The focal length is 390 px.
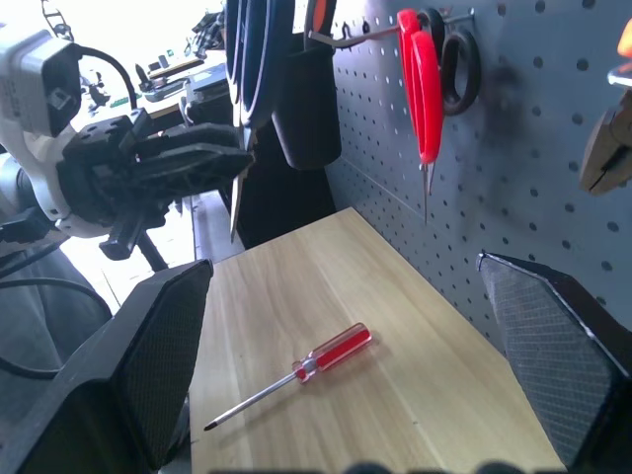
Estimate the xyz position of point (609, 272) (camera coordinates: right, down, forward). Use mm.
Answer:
(156, 18, 198)

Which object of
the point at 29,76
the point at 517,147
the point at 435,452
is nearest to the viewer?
the point at 29,76

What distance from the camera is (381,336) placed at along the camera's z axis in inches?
15.80

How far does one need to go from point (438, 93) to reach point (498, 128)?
0.068m

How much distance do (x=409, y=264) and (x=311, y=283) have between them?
0.127 metres

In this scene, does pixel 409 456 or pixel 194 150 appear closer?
pixel 194 150

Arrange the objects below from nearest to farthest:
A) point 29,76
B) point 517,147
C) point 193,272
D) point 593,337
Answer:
point 593,337 < point 193,272 < point 29,76 < point 517,147

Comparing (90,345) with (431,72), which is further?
(431,72)

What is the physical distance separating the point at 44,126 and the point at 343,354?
1.005ft

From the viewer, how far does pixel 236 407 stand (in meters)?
0.370

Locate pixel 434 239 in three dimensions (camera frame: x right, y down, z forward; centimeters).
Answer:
(12.4, 0.2, 38.4)

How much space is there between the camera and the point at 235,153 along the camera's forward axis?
0.229 meters

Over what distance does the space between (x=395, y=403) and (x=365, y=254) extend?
22.9 centimetres

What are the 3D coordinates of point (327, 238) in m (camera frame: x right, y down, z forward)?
(0.026, 0.002, 0.594)

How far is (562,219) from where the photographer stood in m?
0.214

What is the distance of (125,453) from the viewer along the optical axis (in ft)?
0.213

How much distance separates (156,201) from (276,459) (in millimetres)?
234

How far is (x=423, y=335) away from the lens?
1.270 ft

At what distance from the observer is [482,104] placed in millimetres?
240

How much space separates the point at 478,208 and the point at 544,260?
0.208ft

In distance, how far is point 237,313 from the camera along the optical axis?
0.505 metres

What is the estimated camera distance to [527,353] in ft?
0.270
